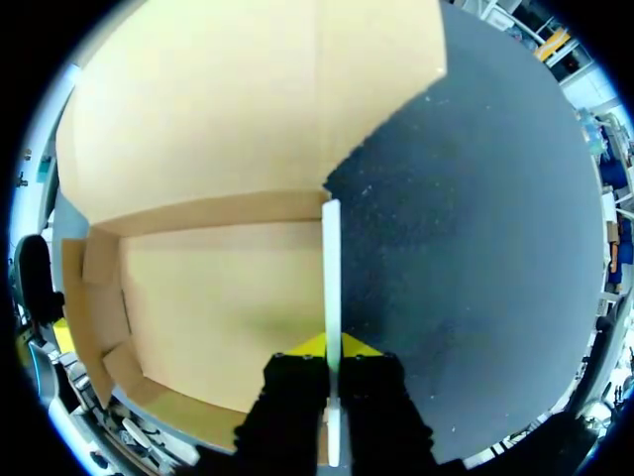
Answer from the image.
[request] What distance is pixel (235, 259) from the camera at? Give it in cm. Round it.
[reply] Approximately 11 cm.
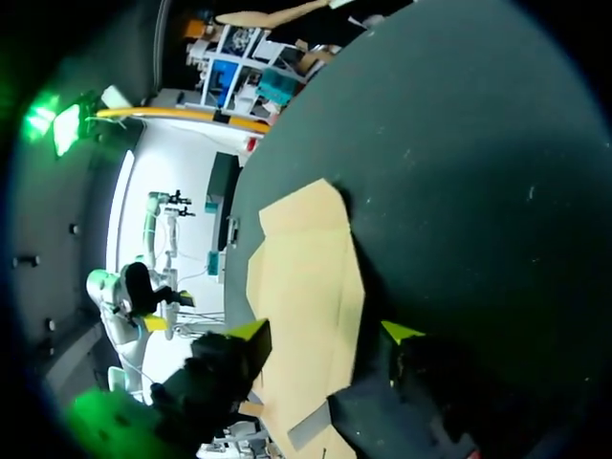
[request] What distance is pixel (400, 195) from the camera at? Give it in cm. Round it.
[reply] Approximately 11 cm.
